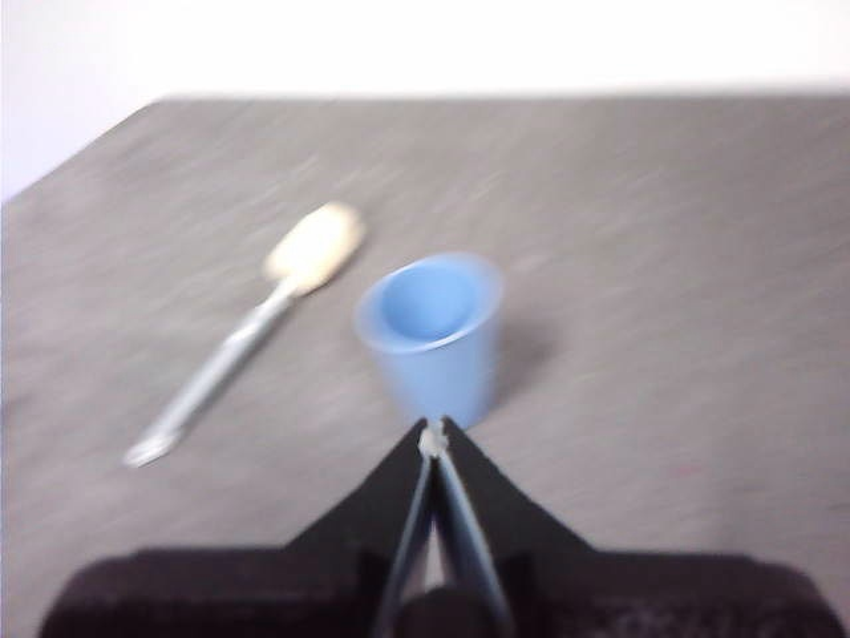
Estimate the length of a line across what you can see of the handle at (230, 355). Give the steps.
Actual span ≈ 20.1 cm
Edge pixels: (135, 466), (292, 284)
Span in pixels = √((292 - 135)² + (466 - 284)²) = 240 px
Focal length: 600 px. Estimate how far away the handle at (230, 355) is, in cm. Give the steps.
Depth = focal length · actual span / span in pixels = 600 · 20.1 / 240 = 50.2 cm
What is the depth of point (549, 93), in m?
0.795
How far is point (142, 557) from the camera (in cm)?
5.7
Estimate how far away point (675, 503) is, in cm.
37.1
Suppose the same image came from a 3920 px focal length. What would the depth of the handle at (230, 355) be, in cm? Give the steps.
Depth = focal length · actual span / span in pixels = 3920 · 20.1 / 240 = 328.3 cm
